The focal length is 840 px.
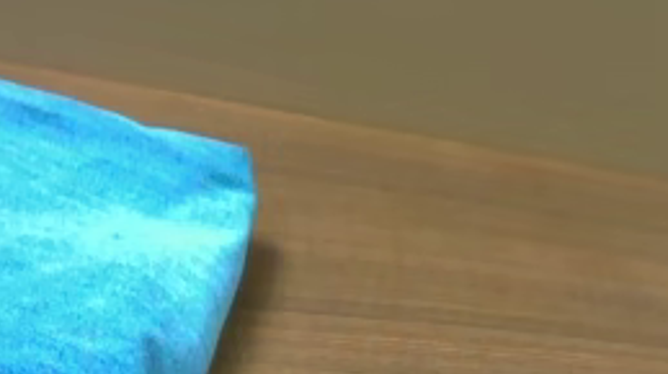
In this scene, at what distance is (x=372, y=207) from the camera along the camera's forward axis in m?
0.514

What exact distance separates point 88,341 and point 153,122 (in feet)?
0.951

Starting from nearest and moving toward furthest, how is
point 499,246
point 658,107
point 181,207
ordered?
1. point 181,207
2. point 499,246
3. point 658,107

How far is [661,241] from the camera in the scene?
53.5 centimetres

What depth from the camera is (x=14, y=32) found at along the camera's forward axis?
1.987ft

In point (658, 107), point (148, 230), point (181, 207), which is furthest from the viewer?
point (658, 107)

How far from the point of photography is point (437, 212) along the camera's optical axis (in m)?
0.519

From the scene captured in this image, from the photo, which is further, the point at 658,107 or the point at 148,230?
the point at 658,107

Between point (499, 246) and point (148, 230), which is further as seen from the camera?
point (499, 246)

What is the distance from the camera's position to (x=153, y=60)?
60.9 cm

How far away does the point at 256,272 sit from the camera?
436mm

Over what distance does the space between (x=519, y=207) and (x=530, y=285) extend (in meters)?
0.092

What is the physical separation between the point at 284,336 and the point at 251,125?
225 millimetres

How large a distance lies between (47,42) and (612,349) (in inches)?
16.61

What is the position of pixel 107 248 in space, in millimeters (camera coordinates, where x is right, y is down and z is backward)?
(-89, 25, -357)

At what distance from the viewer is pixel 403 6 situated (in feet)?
1.895

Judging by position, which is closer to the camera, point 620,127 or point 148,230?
point 148,230

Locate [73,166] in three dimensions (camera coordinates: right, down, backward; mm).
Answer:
(-115, -9, -407)

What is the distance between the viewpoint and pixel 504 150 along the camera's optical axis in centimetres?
62.0

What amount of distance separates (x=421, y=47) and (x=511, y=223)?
147 millimetres

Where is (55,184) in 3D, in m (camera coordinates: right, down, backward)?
(-0.119, 0.000, -0.396)

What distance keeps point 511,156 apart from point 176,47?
0.807 feet

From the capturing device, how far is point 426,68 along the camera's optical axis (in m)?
0.598
